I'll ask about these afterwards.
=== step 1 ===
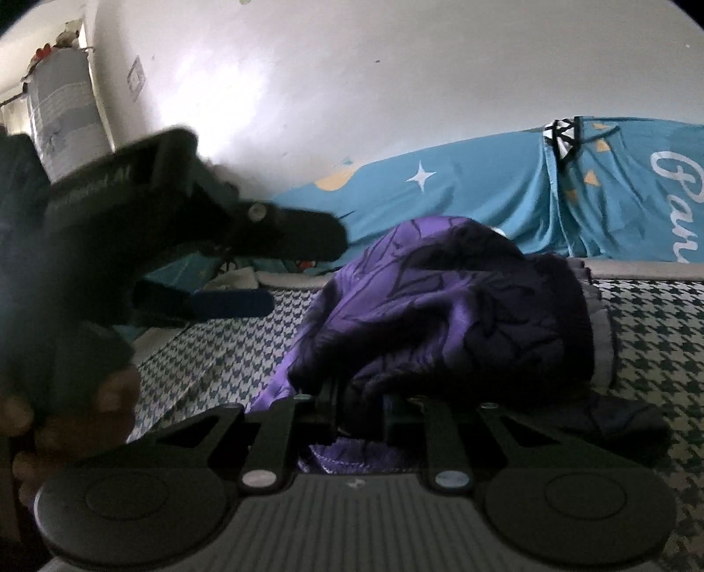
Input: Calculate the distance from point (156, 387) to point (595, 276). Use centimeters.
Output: 61.2 centimetres
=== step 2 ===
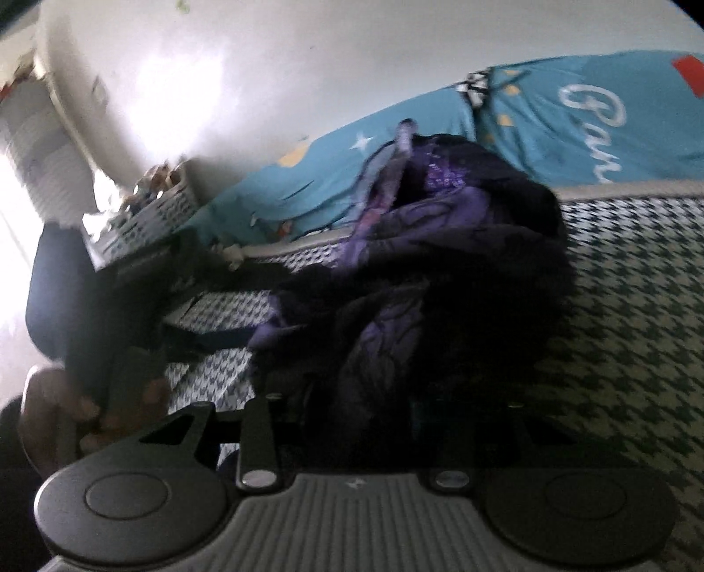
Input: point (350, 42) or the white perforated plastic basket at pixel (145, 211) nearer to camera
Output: point (350, 42)
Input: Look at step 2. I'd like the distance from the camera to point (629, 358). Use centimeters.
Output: 16.8 centimetres
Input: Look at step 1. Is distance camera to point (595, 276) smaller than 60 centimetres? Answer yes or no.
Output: yes
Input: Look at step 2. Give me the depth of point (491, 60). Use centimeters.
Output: 35.7 centimetres
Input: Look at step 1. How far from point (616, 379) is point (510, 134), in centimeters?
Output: 32.6 centimetres
